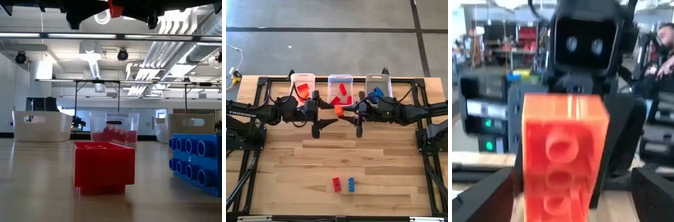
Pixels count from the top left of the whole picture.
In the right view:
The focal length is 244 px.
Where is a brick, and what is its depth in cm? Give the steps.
Position in the image: (561, 157)
Edge pixels: (522, 161), (600, 161)
Span in the image = 600 - 522 = 78 px
Physical span ~ 3.1 cm
Depth = focal length * physical span / span in the image = 244 * 3.1 / 78 = 9.7 cm
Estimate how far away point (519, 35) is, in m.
4.915
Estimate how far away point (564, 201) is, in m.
0.114
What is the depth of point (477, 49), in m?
4.956
